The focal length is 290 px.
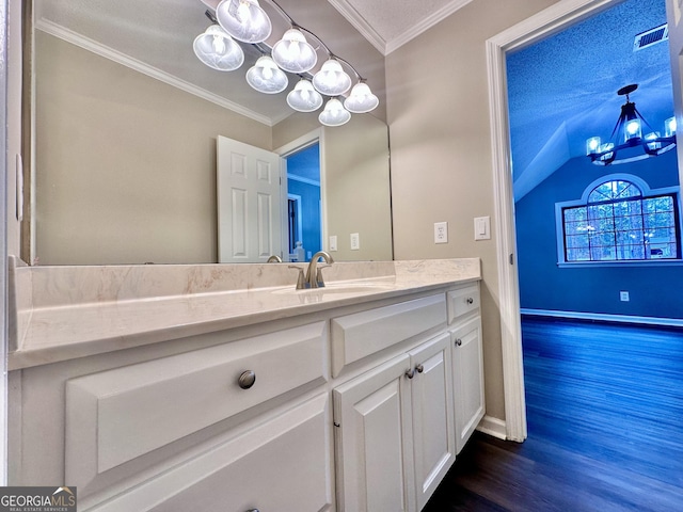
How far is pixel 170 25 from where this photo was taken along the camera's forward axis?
100 centimetres

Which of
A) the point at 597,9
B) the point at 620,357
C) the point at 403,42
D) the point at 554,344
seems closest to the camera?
the point at 597,9

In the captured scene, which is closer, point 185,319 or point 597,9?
point 185,319

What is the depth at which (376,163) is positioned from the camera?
1.88m

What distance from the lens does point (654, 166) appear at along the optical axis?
3.70 m

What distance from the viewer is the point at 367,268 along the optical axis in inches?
65.5

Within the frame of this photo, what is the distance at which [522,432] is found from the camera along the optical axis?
1.40 meters

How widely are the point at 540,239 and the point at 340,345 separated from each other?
4.99 metres

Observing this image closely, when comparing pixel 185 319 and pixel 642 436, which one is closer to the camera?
pixel 185 319

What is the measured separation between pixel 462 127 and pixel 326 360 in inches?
59.7

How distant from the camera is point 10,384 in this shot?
0.97ft

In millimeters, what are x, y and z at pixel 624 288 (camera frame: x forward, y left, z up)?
(3865, -3835, -441)

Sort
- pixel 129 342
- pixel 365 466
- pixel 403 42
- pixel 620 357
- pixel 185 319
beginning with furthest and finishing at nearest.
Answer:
pixel 620 357 > pixel 403 42 > pixel 365 466 > pixel 185 319 > pixel 129 342

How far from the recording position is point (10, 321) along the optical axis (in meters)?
0.30

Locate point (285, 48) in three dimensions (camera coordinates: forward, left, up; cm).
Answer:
(132, 26, 96)

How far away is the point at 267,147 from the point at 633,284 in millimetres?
5012

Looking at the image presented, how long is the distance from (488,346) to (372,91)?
171cm

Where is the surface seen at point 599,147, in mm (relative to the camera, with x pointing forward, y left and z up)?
(2859, -2580, 1084)

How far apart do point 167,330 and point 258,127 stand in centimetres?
106

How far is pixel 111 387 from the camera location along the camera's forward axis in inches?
14.1

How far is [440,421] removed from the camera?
104cm

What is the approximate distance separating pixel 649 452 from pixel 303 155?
6.95 feet
